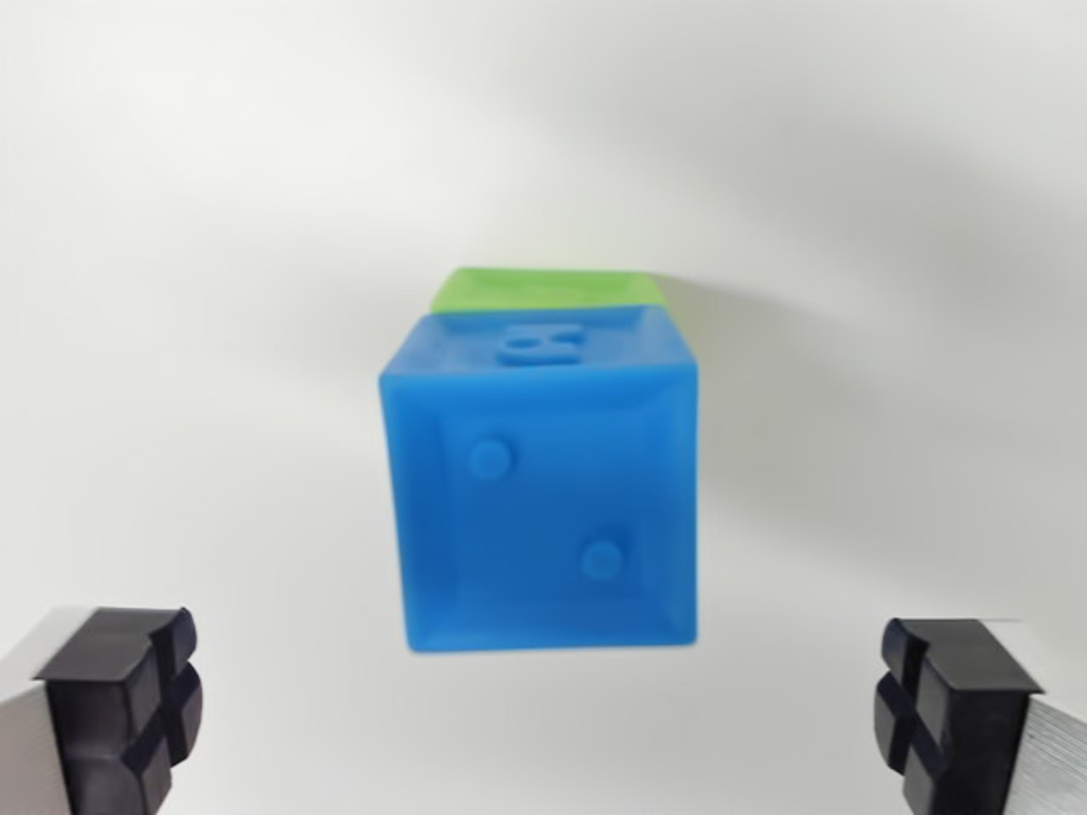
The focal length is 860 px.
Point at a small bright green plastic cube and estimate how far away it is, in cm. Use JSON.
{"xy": [473, 289], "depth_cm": 21.7}
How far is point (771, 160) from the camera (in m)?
0.233
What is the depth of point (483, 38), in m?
0.226
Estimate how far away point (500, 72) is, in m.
0.228
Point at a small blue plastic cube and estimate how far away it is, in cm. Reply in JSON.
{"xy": [540, 425], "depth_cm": 14.6}
